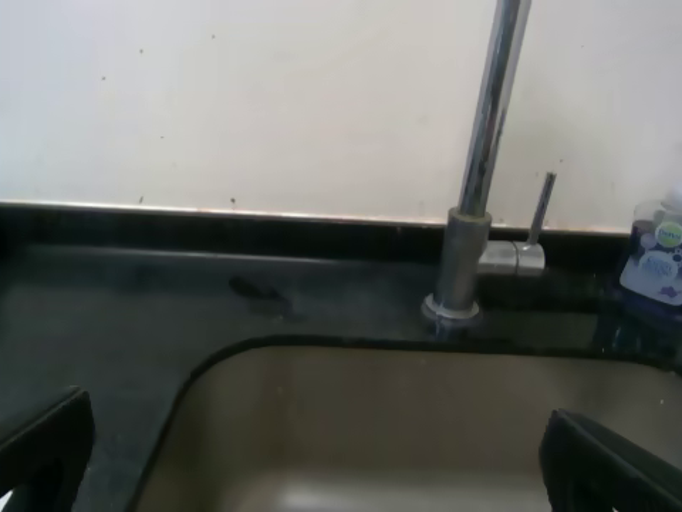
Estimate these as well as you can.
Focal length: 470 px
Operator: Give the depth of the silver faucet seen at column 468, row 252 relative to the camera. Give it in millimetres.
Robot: Its depth is about 399 millimetres.
